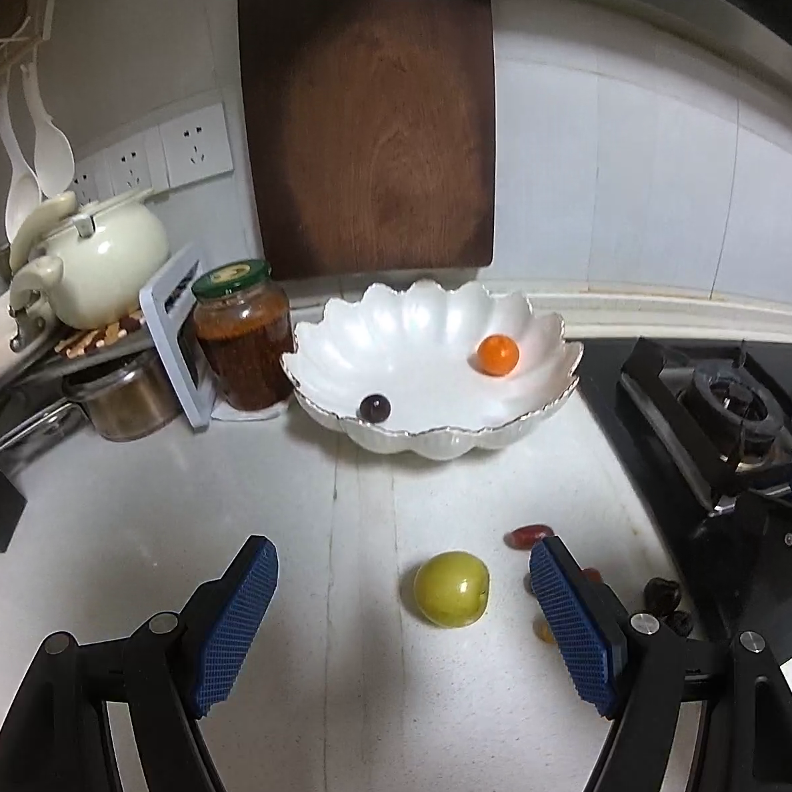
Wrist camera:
Counting sideways only, which of the round yellow-green fruit at x=450, y=587 or the jar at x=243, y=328 sits farther from the left side of the frame? The round yellow-green fruit
If the camera rolled a half turn around its lens axis, which side of the image would the jar be on, right or left? Right
Of the statements the round yellow-green fruit at x=450, y=587 is nearer or the jar is nearer, regarding closeness to the lens, which one holds? The round yellow-green fruit is nearer
Could the robot's hand less easily wrap fully around the jar than around the round yellow-green fruit at x=450, y=587? Yes
Using the usual image convention with the origin at the top-left corner, which has a smaller row index: the jar or the round yellow-green fruit at x=450, y=587? The jar
